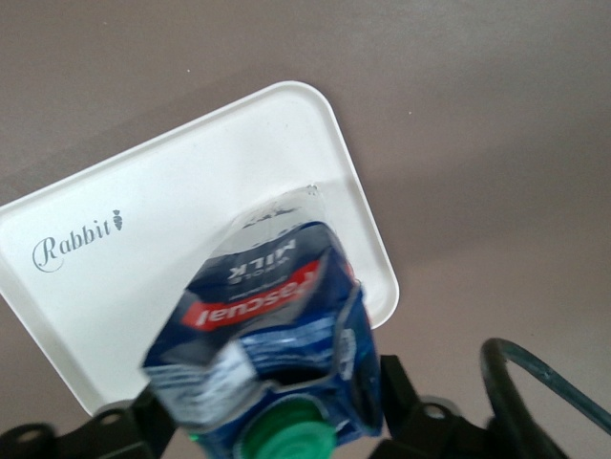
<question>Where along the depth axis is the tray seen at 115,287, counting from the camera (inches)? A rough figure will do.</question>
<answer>12 inches</answer>
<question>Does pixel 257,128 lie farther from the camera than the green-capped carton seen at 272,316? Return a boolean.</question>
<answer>true</answer>
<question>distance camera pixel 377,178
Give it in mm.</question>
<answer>305 millimeters</answer>
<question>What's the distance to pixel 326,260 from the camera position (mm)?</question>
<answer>142 millimeters</answer>
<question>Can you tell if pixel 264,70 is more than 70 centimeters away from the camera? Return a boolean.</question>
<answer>false</answer>
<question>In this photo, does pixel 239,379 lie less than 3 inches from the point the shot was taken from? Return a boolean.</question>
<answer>false</answer>
